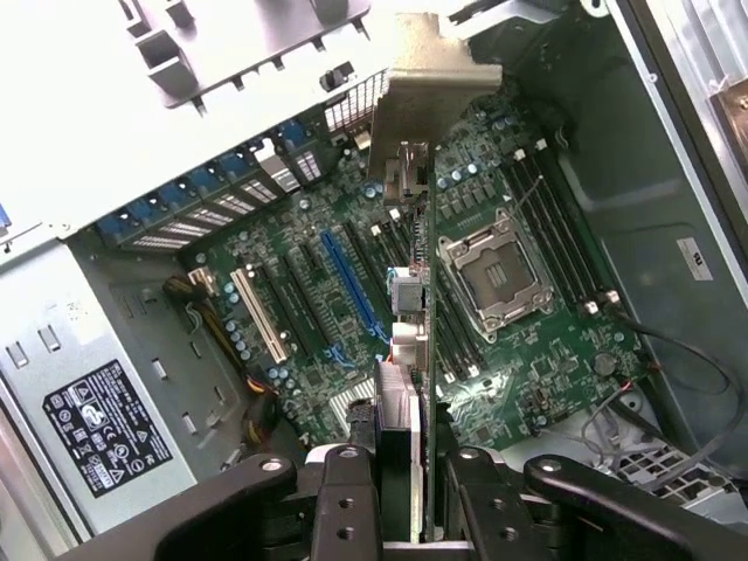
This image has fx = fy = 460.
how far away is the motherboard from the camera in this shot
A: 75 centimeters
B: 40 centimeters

B: 40 centimeters

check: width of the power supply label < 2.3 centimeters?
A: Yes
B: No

B: No

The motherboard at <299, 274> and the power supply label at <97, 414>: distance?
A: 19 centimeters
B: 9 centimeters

A: 19 centimeters

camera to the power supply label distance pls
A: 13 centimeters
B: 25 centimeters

B: 25 centimeters

